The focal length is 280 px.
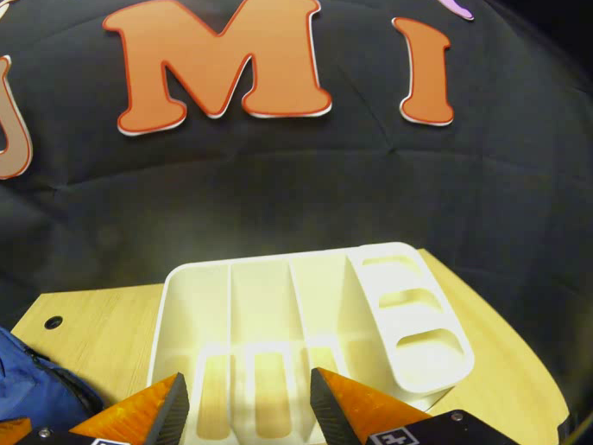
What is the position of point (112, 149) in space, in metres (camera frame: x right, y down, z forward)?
(-0.302, -0.157, 0.386)

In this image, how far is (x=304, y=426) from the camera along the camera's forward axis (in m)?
0.283

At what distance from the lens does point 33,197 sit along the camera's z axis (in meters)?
0.383

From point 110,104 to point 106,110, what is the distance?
14 mm

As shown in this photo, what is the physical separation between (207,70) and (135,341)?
0.558m

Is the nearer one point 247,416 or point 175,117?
point 247,416

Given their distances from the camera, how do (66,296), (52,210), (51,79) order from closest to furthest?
1. (51,79)
2. (52,210)
3. (66,296)

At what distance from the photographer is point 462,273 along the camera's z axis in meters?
0.787

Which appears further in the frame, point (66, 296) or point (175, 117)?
point (66, 296)

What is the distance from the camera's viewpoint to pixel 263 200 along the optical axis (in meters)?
0.521

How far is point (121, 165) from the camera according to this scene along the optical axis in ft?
1.341

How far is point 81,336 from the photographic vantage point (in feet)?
1.314

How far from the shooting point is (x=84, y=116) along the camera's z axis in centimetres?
33.5

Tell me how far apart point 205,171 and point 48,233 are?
409 mm

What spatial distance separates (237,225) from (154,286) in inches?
11.18

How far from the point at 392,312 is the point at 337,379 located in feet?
0.670

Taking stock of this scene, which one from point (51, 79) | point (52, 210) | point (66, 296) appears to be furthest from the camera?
point (66, 296)

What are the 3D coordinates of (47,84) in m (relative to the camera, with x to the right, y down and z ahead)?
(-0.396, -0.306, 0.273)

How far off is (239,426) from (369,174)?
53.3 cm

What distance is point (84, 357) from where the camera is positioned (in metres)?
0.350

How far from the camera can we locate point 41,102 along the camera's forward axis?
28.6 cm

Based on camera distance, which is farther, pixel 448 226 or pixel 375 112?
pixel 448 226

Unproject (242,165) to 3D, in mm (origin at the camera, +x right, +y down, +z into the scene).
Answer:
(-89, -114, 469)
